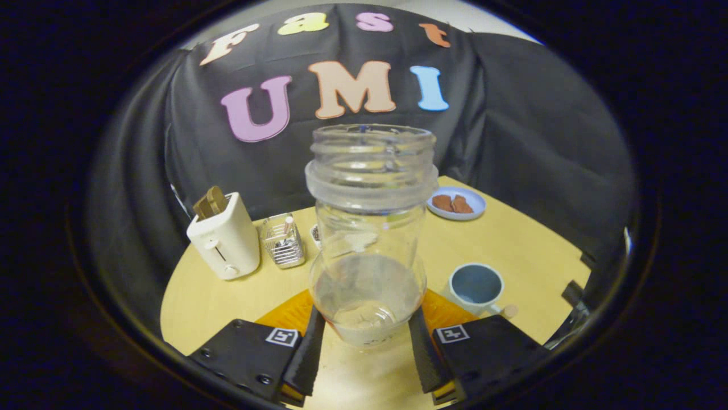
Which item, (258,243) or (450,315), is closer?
(450,315)

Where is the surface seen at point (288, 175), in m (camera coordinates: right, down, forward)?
(-0.319, -0.165, 0.673)

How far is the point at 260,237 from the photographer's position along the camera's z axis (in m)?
0.46

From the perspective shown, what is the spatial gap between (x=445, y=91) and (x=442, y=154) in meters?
0.39

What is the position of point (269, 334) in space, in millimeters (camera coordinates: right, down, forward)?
(-47, 66, 60)

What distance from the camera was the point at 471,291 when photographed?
0.23 meters

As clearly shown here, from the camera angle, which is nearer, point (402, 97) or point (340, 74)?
point (340, 74)

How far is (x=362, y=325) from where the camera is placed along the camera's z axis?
8.6cm

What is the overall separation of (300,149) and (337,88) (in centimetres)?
32.3

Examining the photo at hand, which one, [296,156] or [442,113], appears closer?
[296,156]

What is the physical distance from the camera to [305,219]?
533mm

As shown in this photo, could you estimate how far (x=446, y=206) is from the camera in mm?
516

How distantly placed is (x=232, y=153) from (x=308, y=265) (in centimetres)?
60.3

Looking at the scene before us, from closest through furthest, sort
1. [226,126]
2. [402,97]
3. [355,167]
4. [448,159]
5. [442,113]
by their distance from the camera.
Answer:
[355,167] < [226,126] < [402,97] < [442,113] < [448,159]

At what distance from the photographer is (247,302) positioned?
26.1 cm

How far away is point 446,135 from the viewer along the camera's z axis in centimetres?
77.6

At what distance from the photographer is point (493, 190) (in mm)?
934

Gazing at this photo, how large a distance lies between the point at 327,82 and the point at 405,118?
377 millimetres

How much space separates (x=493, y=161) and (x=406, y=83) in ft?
2.23

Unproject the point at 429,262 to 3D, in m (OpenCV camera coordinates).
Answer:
(0.121, 0.115, 0.350)

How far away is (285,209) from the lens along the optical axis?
2.370ft

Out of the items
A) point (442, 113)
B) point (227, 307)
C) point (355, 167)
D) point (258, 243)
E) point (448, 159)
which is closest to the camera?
point (355, 167)

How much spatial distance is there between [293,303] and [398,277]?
7.4 cm
